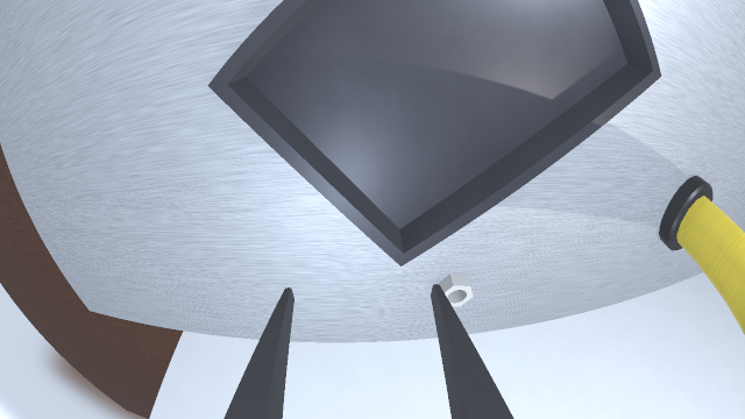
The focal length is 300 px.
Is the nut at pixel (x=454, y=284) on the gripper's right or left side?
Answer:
right
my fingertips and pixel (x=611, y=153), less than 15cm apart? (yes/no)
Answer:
no
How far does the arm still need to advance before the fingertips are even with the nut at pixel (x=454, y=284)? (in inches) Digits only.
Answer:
2.4
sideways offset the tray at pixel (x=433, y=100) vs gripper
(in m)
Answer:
right: 0.042
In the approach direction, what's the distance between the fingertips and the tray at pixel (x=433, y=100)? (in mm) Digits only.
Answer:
78
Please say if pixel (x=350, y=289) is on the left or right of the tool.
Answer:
left
